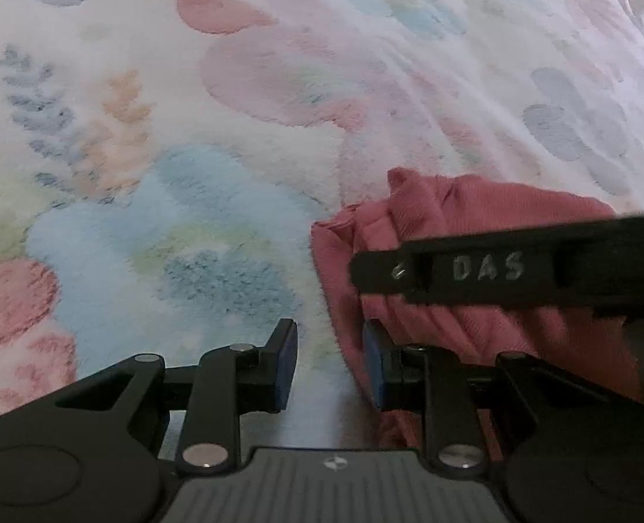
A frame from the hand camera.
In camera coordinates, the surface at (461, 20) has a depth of 16.6 in.
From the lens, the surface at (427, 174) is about 10.9 in away.
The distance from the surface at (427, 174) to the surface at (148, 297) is 7.5 in.
